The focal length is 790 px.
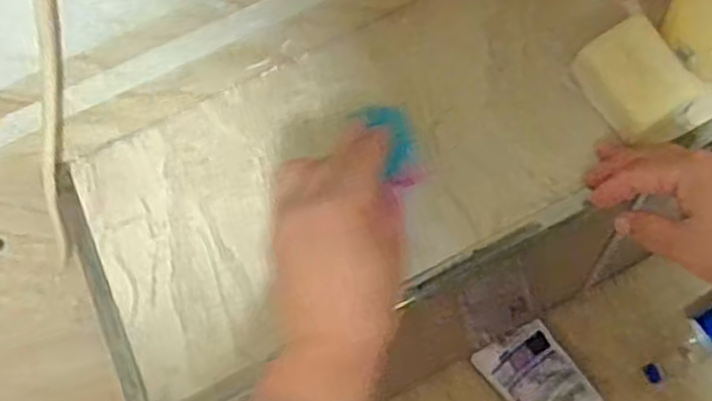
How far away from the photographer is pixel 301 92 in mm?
586

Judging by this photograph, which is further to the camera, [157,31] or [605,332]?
[605,332]

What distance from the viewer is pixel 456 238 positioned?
0.537 m

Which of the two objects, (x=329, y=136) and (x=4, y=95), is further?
(x=329, y=136)

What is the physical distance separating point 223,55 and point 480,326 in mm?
818

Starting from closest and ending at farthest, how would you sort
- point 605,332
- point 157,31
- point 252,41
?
point 157,31, point 252,41, point 605,332

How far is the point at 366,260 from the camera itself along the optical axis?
17.43 inches

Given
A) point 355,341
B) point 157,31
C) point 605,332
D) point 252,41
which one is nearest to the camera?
point 355,341

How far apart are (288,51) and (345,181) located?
16.3cm

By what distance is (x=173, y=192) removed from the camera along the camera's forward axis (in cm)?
58.8

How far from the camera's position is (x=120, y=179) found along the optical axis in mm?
596

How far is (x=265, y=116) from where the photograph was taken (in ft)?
1.925

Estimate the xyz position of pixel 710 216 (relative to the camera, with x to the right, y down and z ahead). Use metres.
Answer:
(0.203, 0.010, 0.434)

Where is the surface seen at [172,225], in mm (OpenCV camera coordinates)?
(-123, 15, 582)

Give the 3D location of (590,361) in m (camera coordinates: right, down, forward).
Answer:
(0.368, 0.250, 1.233)

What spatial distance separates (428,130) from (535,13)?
0.122 m

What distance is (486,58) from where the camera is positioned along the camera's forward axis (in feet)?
1.890

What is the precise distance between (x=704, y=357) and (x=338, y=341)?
36.42 inches

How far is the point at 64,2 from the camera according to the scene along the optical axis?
17.57 inches

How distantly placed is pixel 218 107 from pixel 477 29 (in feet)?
0.655

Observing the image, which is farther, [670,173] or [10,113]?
[10,113]

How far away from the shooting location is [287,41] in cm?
57.5

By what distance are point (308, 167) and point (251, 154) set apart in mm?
120
